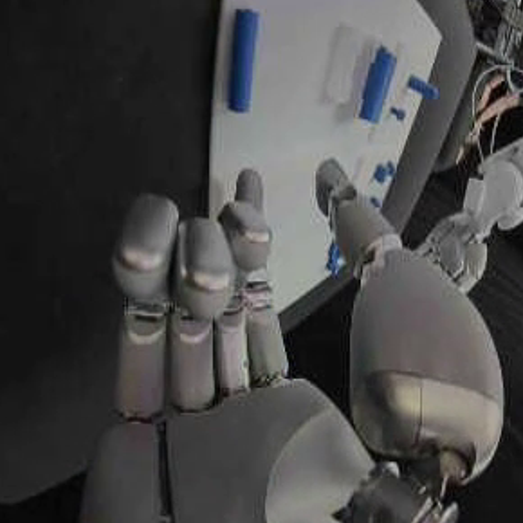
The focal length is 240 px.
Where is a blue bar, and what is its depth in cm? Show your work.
Location: (244, 60)
Edges: (237, 112), (247, 10)
Span in the image = √((247 - 237)² + (112 - 10)²) = 102 px
Physical span ≈ 4.9 cm
Depth = focal length × physical span / span in the image = 240 × 4.9 / 102 = 11.5 cm
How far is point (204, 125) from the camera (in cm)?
15.4
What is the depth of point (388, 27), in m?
0.214
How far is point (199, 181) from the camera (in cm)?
17.4
